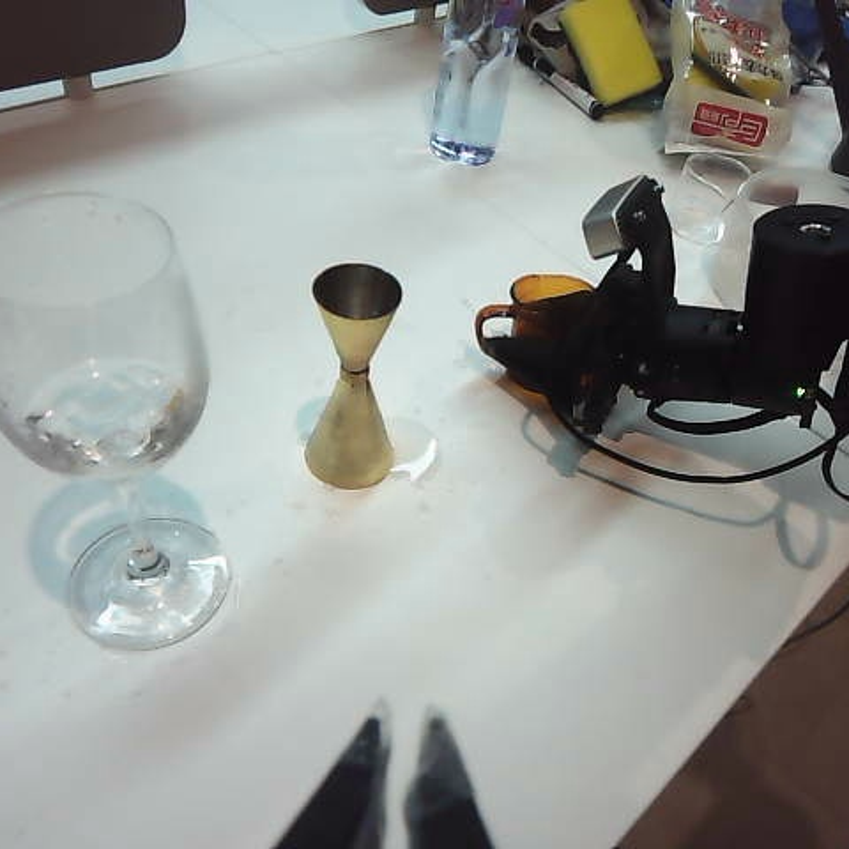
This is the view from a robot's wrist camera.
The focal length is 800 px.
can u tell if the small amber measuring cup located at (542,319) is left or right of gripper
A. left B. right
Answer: B.
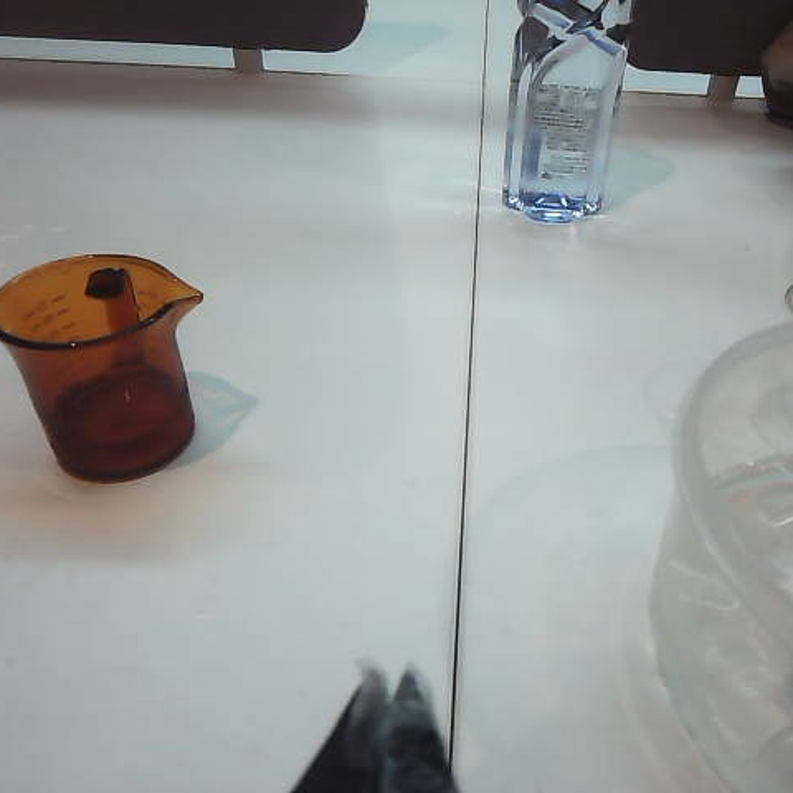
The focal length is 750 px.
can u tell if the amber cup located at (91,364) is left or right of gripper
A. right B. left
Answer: B.
